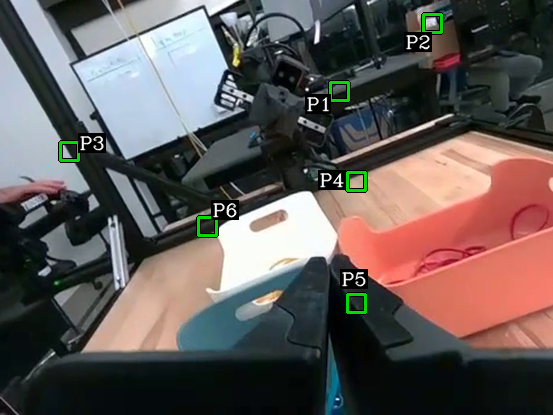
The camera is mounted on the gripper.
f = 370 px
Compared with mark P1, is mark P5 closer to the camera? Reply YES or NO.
YES
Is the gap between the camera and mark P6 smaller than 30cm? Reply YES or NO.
NO
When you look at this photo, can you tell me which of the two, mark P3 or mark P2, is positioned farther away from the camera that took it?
Mark P2 is farther.
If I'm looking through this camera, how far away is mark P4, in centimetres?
Approximately 72.3cm.
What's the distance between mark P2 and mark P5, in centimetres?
I get 240.9cm.
